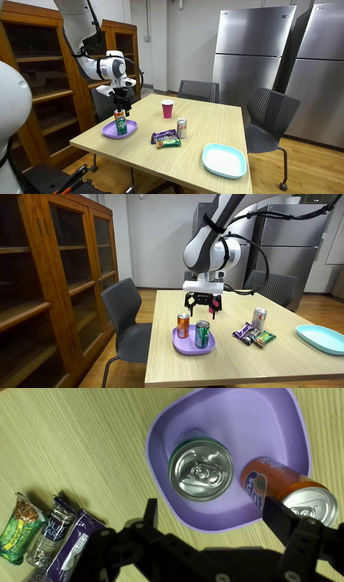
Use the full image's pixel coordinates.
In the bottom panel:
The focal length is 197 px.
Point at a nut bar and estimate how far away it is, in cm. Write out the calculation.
Position in the image: (54, 534)
Edges: (42, 529), (63, 539)
Size in the image = sqrt((63 - 42)^2 + (539 - 529)^2) = 23 px
True size ≈ 3.5 cm
Depth = focal length * true size / size in the image = 197 * 3.5 / 23 = 30.0 cm
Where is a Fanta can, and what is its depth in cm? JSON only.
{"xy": [268, 479], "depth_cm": 20.0}
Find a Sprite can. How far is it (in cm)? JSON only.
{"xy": [202, 470], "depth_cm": 16.9}
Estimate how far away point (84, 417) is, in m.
0.256
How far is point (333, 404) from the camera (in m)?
0.239
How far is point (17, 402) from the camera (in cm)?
25.2
